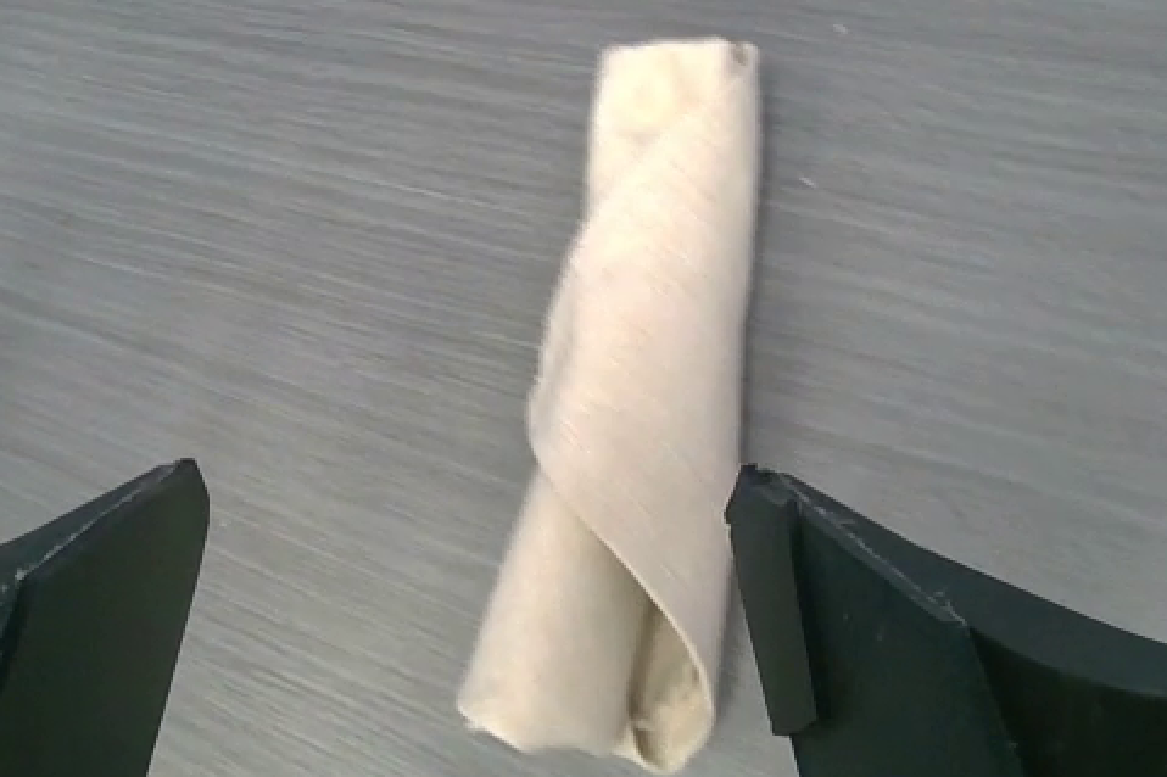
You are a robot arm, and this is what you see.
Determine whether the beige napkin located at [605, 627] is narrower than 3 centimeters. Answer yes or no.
no
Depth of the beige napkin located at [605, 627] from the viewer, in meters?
Roughly 0.297 meters.
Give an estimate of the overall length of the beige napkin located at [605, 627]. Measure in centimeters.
That's around 24.8 centimeters.
